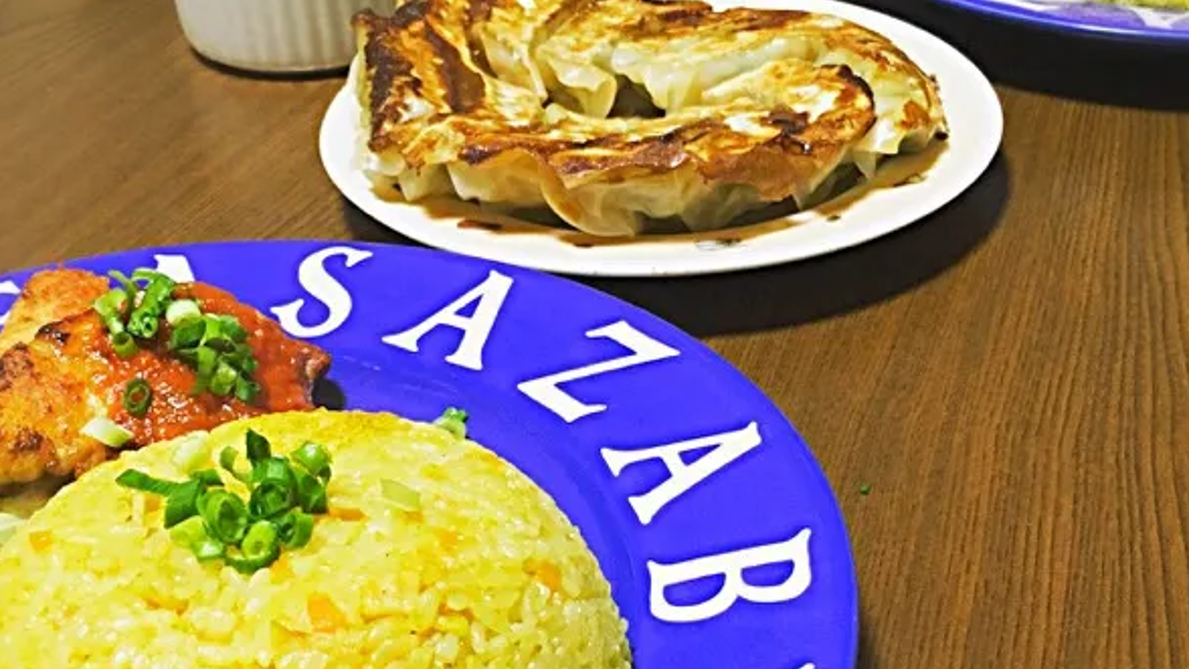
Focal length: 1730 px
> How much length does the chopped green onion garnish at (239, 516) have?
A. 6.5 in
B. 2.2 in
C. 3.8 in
B. 2.2 in
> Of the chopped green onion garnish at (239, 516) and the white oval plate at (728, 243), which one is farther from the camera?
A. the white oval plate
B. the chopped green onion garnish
A. the white oval plate
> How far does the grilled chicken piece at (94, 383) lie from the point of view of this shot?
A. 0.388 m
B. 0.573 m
A. 0.388 m
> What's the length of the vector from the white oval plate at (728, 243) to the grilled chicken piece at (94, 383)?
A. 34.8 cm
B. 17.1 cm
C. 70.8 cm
B. 17.1 cm
